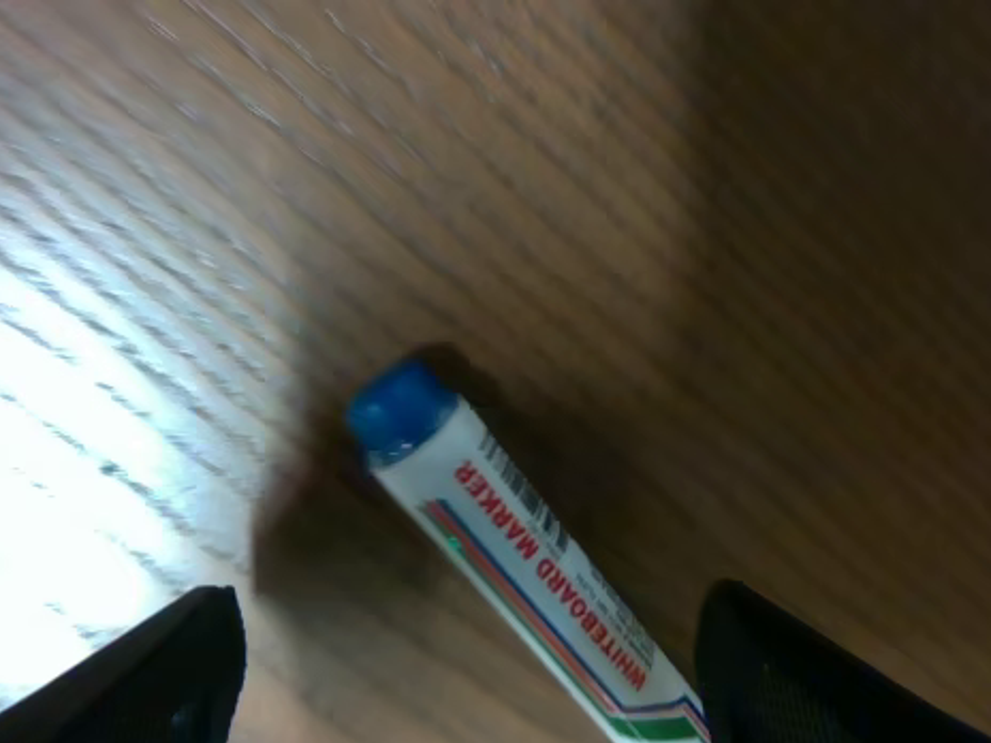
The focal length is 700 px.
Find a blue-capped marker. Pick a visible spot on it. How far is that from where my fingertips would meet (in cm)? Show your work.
Where the fingertips would meet: pixel (462, 635), depth ≈ 9.5 cm
Blue-capped marker: pixel (443, 468), depth ≈ 8.9 cm
Ahead = object depth - fingertip depth = 8.9 - 9.5 = -0.6 cm
Right of the fingertips ≈ -0.2 cm
Down from the fingertips ≈ -2.4 cm
Distance = √(ahead² + right² + down²) = √((-0.6)² + (-0.2)² + (-2.4)²) = 2.5 cm
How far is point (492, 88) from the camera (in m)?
0.094
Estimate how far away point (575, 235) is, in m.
0.099
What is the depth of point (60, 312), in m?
0.094
